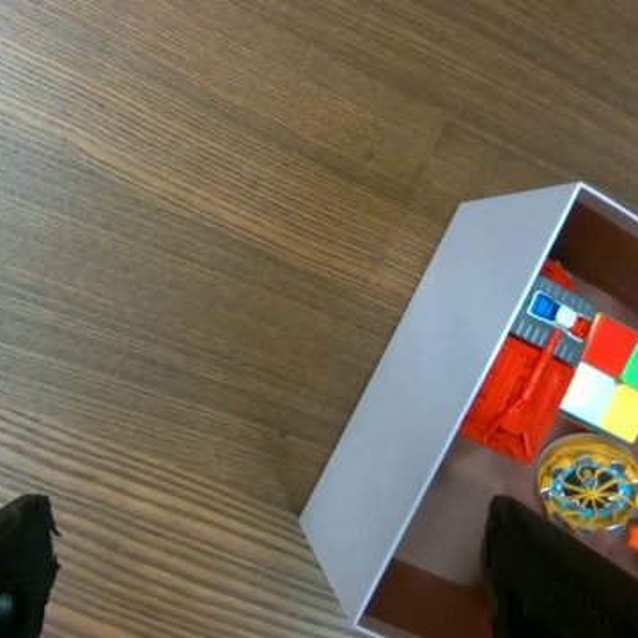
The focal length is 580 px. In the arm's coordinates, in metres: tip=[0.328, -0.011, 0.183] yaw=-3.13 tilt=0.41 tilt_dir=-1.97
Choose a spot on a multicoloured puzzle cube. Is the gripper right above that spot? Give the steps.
Multicoloured puzzle cube: at (628, 362)
Spot straight below the gripper: (202, 354)
Error right in the picture ≈ 0.196 m
Error up in the picture ≈ 0.002 m
Picture right, in the arm's axes = (cos(yaw), sin(yaw)) = (cos(-3.13), sin(-3.13)) = (-1.000, -0.012)
Picture up, in the arm's axes = (-sin(yaw), cos(yaw)) = (0.012, -1.000)
Move = error right · picture right + error up · picture up = 0.196 · (-1.000, -0.012) + 0.002 · (0.012, -1.000) = (-0.196, -0.004) m
New position = tip + move = (0.328, -0.011) + (-0.196, -0.004) = (0.132, -0.015) m
Distance to move = √((-0.196)² + (-0.004)²) = 0.196 m
Lined up (within 0.02 m)? 0.196 ≥ 0.02, so no
